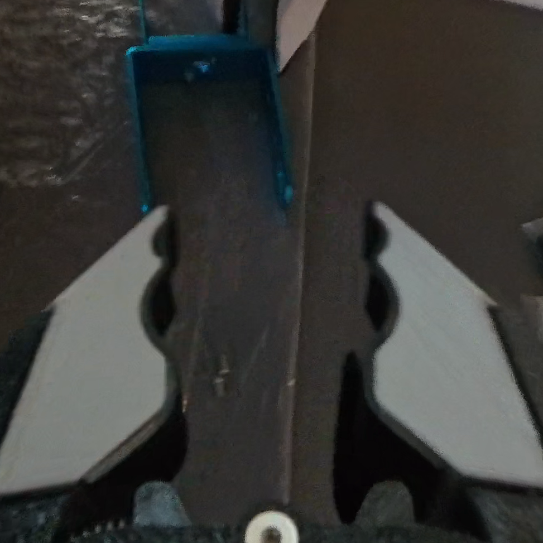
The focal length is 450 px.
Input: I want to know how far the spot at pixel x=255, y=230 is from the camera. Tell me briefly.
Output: The depth at the spot at pixel x=255, y=230 is 193 mm.
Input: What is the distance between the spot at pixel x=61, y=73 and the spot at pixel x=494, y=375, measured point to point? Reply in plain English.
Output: Straight-line distance, the spot at pixel x=61, y=73 to the spot at pixel x=494, y=375: 197 mm.
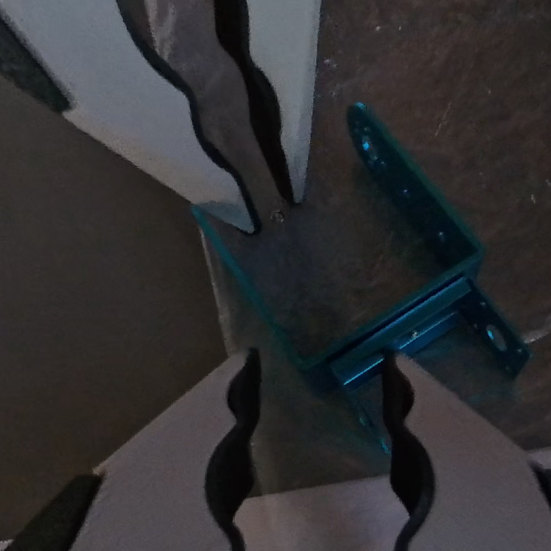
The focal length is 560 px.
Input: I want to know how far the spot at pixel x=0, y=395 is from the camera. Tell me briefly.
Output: The depth at the spot at pixel x=0, y=395 is 177 mm.
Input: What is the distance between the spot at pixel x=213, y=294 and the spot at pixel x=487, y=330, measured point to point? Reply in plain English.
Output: Straight-line distance, the spot at pixel x=213, y=294 to the spot at pixel x=487, y=330: 82 mm.
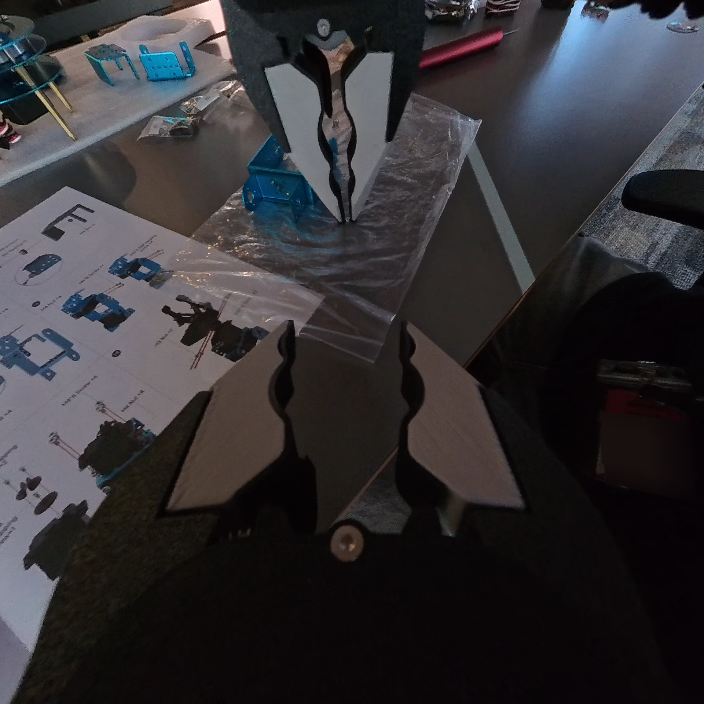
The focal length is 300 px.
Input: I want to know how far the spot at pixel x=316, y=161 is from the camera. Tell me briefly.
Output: The depth at the spot at pixel x=316, y=161 is 186 mm.
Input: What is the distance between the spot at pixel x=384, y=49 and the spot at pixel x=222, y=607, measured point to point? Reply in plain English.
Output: Straight-line distance, the spot at pixel x=384, y=49 to the spot at pixel x=222, y=607: 210 mm.
